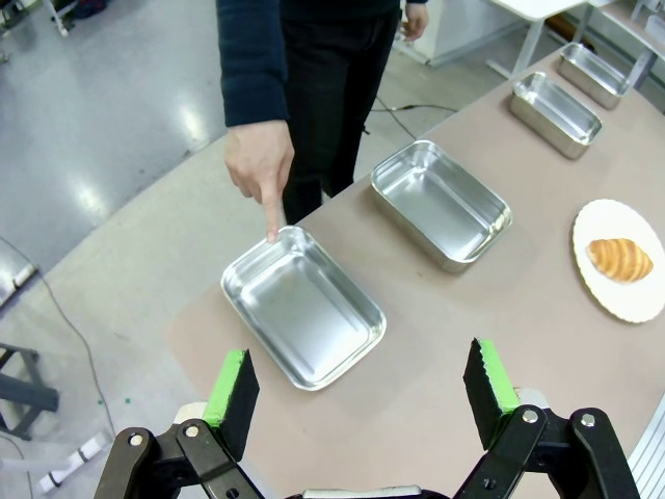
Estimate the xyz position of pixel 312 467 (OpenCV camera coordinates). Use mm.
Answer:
(-24, 248, 394)

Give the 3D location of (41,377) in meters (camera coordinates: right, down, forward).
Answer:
(-1.297, 0.546, 1.256)

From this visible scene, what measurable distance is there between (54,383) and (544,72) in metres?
2.04

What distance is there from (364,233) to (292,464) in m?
0.32

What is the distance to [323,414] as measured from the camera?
42.2 cm

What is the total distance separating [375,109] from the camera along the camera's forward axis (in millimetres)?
1844

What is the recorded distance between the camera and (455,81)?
193.2 centimetres

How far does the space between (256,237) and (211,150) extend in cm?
57.3

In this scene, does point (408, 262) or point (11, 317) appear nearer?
point (408, 262)

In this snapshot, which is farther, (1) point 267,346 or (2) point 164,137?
(2) point 164,137

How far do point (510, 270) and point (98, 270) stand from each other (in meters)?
1.65

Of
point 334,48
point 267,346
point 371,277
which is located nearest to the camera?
point 267,346

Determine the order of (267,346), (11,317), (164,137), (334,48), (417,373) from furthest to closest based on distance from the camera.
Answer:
(164,137)
(11,317)
(334,48)
(417,373)
(267,346)

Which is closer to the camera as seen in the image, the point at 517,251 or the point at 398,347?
the point at 398,347

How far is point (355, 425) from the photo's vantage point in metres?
0.41

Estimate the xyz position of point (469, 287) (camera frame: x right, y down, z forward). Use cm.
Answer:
(18.5, 4.4, 48.9)

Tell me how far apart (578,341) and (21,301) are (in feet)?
7.00

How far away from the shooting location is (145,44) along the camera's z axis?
2.28 m

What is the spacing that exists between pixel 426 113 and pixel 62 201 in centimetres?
200.6

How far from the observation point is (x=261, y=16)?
393mm

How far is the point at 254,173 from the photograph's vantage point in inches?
17.65

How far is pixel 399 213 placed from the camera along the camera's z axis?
1.586ft

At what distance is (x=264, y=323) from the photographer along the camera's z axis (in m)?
0.47
